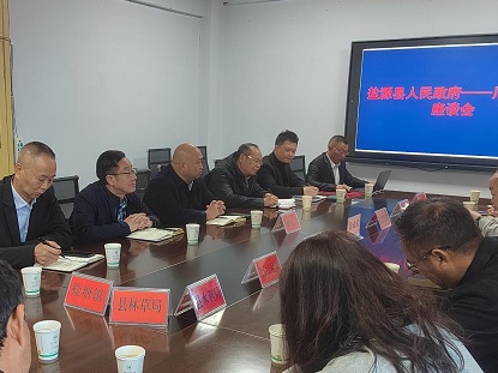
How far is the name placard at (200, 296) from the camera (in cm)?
204.3
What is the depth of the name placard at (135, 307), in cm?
193.5
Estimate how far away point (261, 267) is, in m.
2.37
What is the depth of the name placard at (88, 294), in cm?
205.5
